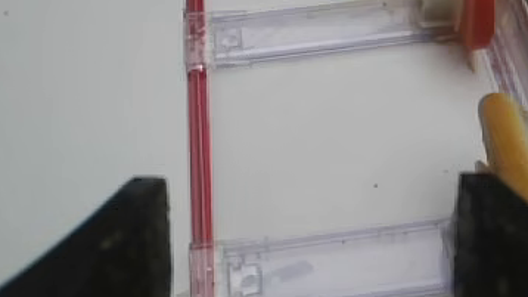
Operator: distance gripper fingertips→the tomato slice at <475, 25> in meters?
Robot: 0.260 m
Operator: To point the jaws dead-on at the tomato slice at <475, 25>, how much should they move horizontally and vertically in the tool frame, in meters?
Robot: 0.086 m right and 0.047 m down
